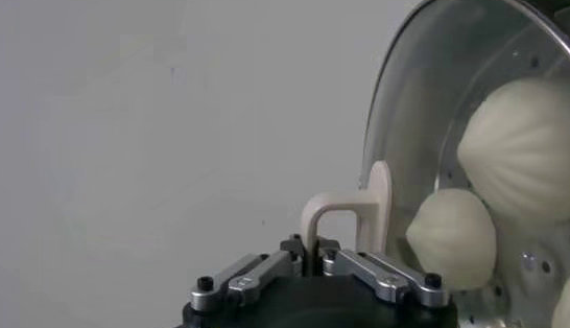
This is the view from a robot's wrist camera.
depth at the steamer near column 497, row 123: 17.7 centimetres
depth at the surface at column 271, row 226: 54.0 centimetres
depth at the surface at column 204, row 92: 50.8 centimetres
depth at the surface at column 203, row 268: 55.0 centimetres
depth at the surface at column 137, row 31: 49.4 centimetres
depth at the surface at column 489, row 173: 18.1 centimetres
